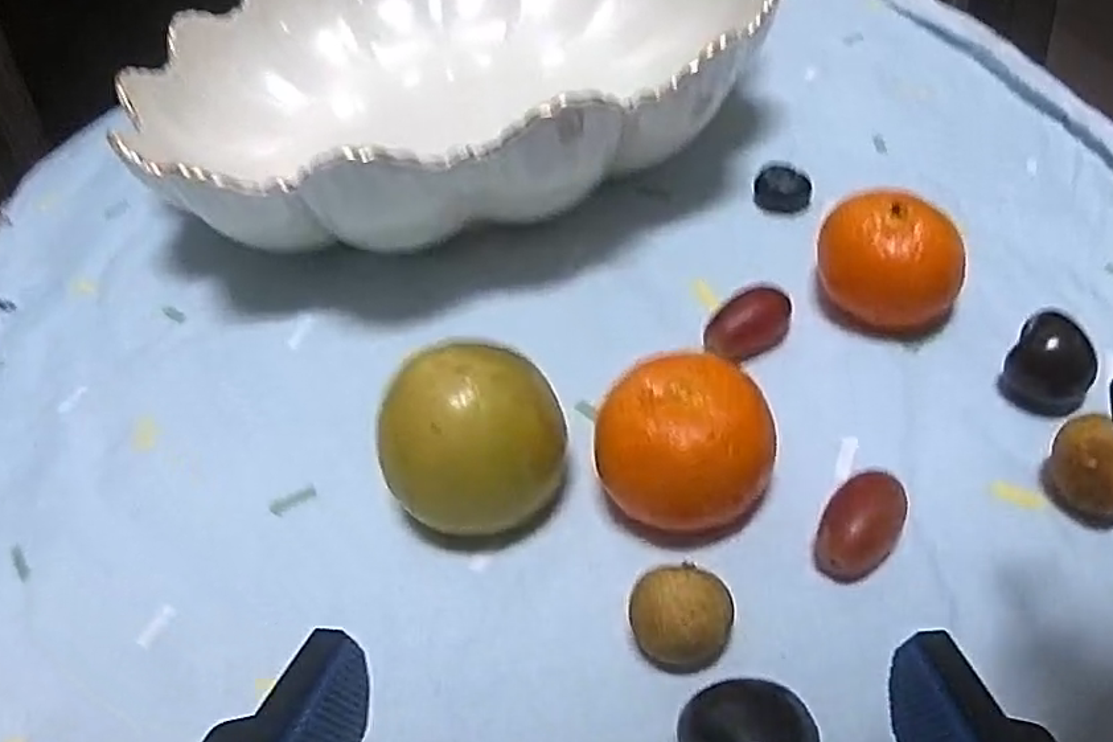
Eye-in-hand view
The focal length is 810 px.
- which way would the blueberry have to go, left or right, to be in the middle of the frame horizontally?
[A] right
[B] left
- [B]
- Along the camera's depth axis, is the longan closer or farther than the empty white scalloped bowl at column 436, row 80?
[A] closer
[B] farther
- [A]
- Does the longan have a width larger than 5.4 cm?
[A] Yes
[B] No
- [B]
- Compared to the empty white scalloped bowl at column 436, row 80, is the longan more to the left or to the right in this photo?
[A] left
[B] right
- [B]
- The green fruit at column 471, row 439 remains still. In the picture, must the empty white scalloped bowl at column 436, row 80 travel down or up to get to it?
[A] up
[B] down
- [B]
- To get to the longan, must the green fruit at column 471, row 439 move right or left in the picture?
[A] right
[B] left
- [A]
